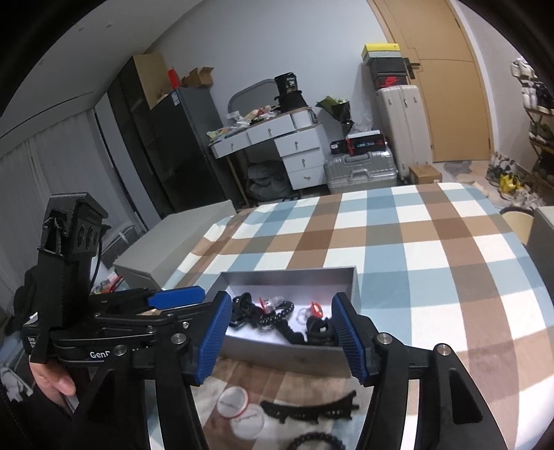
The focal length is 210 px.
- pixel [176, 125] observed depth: 164.9 cm
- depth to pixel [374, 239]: 33.1 cm
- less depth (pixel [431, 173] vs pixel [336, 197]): pixel [336, 197]
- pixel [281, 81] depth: 127.3 cm
